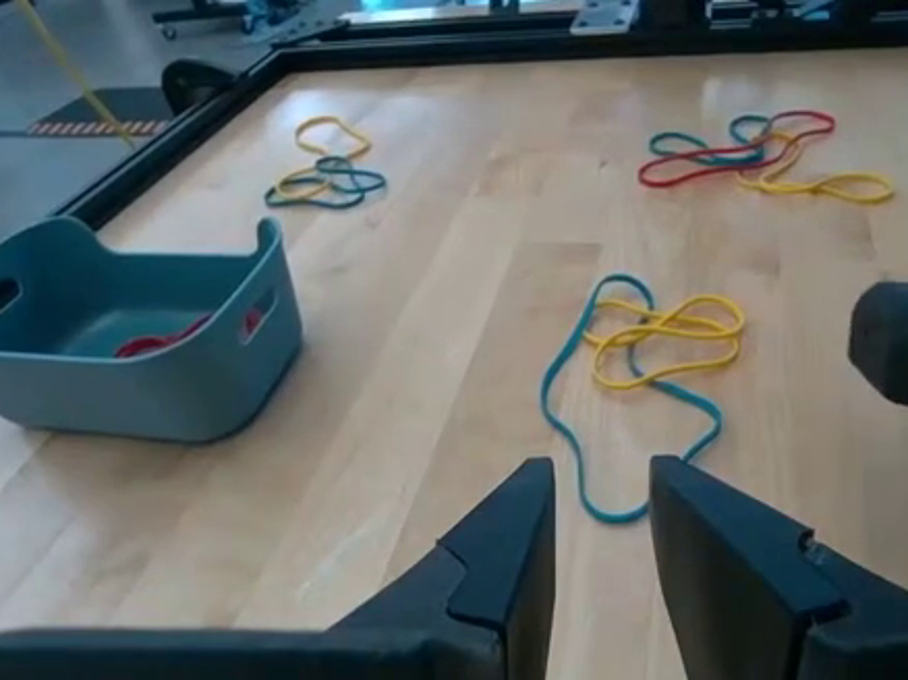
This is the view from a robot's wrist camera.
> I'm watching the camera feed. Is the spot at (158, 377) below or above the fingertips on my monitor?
Above.
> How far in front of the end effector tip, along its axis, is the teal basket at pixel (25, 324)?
228 millimetres.
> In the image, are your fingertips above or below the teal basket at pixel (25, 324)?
Below.
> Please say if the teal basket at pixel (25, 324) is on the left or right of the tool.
Left.
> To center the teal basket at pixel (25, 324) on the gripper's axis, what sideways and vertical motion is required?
269 millimetres left; 33 millimetres down.
